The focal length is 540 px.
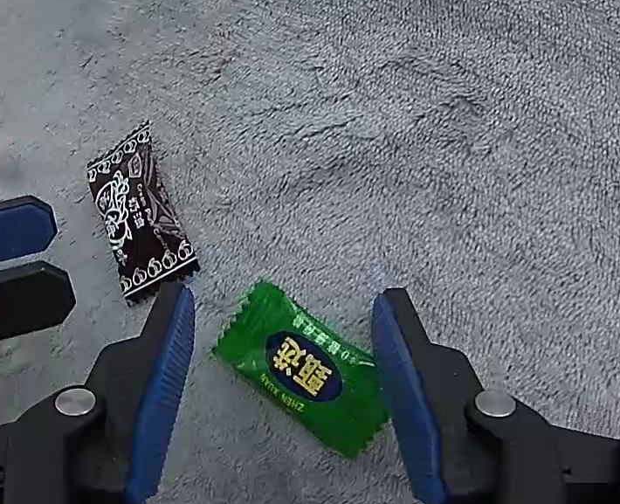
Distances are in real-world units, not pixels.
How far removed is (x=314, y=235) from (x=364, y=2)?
6.9 cm

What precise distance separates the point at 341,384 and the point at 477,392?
0.148ft

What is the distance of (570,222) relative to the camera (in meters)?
0.12

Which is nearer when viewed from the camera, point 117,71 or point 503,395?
point 503,395

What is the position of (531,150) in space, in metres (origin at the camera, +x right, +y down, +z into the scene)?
(0.055, -0.023, 0.122)

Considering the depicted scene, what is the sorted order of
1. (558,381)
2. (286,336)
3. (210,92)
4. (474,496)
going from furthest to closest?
(210,92) > (286,336) > (558,381) > (474,496)

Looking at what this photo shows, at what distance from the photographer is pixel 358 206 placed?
0.452 feet

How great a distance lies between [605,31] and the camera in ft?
0.38

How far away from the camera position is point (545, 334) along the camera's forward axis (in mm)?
116

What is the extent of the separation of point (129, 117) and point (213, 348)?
84mm

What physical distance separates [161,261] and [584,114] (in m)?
0.12

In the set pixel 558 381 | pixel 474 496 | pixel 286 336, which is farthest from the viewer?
pixel 286 336

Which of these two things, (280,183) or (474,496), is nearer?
(474,496)

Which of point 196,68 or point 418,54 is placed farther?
point 196,68

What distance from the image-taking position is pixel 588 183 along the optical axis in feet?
0.38

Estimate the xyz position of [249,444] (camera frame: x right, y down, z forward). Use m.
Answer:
(-0.016, 0.053, 0.139)

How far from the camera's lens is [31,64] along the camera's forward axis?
0.20 m

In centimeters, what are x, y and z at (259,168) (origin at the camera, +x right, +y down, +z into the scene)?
(-1.4, -2.3, 14.8)

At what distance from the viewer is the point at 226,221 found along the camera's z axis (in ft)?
0.49

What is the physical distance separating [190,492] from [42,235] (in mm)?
90

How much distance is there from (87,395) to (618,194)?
0.391 ft

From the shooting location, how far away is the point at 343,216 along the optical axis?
0.14m

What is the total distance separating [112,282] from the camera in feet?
0.53
